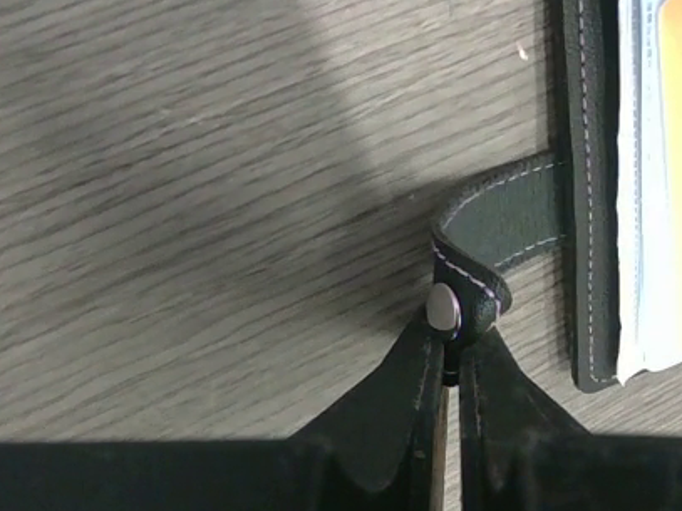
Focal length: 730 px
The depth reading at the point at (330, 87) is 12.0 cm.
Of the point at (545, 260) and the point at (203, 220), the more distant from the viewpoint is the point at (545, 260).
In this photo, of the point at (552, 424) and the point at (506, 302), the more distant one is the point at (506, 302).
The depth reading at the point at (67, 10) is 10.5 cm.
